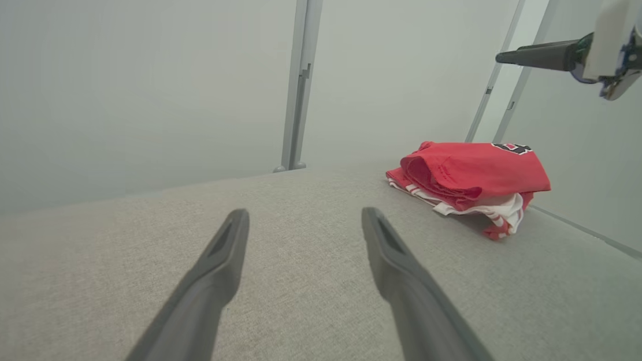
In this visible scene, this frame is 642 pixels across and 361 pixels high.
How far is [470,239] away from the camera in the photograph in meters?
0.310

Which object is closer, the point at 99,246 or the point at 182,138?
the point at 99,246

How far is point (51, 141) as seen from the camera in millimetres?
425

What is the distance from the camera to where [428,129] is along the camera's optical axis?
43.64 inches

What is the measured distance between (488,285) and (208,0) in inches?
23.59

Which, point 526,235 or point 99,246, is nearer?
point 99,246

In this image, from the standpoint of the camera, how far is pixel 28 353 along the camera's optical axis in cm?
13.1

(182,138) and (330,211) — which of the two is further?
(182,138)

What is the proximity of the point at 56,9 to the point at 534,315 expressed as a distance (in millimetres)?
670

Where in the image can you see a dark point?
[542,55]

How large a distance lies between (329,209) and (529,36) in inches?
49.84

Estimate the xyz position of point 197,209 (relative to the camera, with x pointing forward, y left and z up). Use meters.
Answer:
(0.283, 0.126, -0.030)

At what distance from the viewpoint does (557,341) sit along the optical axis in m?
0.206

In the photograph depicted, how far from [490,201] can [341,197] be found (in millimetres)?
173

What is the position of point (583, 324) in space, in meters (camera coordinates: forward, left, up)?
(0.230, -0.224, -0.122)

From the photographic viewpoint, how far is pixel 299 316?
0.593ft

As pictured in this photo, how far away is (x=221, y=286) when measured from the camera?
7.1cm

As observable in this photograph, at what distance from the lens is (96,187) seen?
49.1cm
